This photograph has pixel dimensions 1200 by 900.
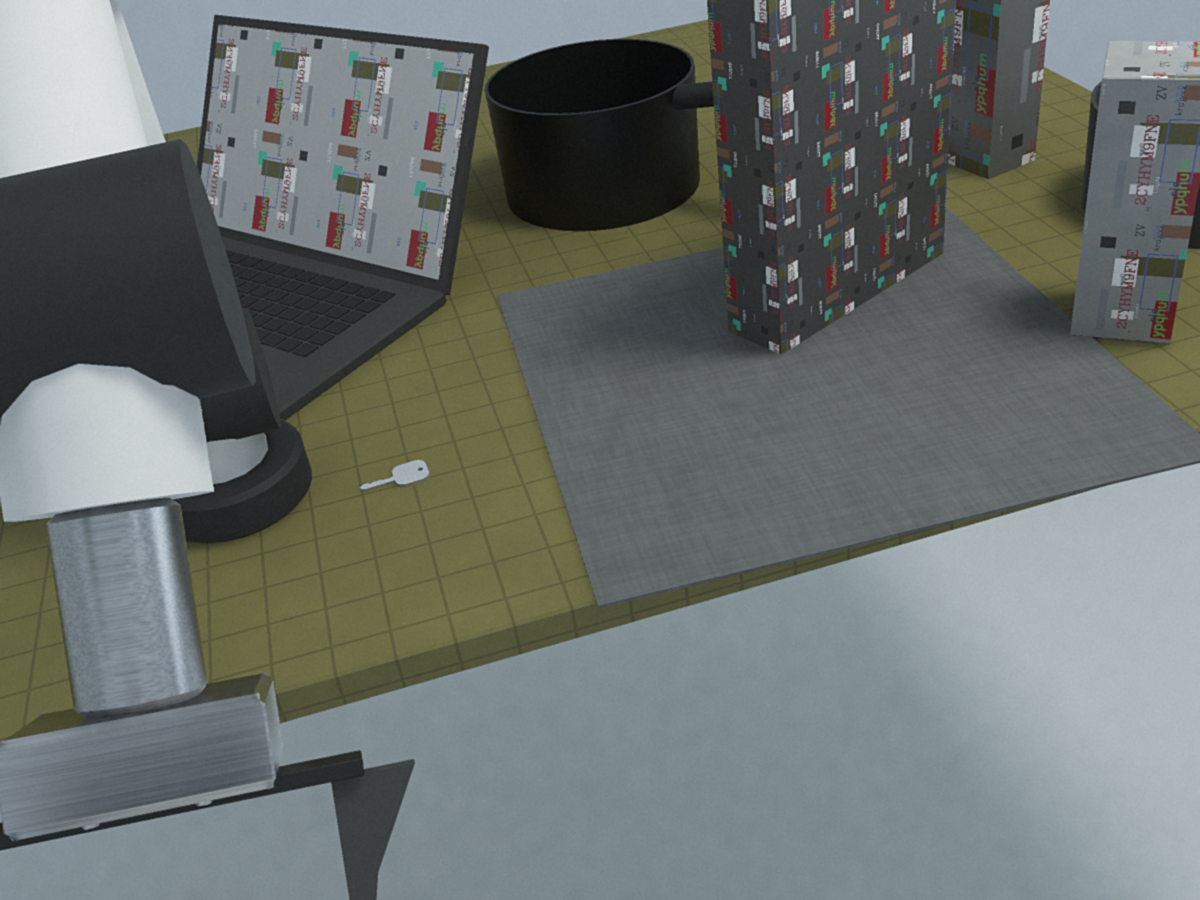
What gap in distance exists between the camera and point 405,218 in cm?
107.8

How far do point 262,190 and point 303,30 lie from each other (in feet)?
0.503

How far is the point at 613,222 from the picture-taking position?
1145 millimetres

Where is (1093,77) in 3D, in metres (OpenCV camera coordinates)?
(1.378, -1.040, 3.423)

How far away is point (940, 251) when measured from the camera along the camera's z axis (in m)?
1.026

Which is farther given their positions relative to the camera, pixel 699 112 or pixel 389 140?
pixel 699 112

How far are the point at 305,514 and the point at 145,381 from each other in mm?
470

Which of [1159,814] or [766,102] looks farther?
[1159,814]

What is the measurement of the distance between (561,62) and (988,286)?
0.512 meters

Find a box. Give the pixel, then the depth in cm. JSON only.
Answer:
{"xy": [1140, 192], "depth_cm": 82.9}

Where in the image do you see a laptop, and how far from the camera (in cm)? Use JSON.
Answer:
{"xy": [336, 185], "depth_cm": 112.1}

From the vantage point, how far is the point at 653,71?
1233 mm

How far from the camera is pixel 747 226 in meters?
0.895

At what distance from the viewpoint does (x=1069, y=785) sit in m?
1.645

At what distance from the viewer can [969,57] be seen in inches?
43.27

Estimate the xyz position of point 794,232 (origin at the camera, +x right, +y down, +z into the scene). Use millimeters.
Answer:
(141, -157, 887)

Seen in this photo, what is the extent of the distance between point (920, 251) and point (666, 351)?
23.3cm

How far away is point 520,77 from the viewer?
122.7cm

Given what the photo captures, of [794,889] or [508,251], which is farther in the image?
[794,889]
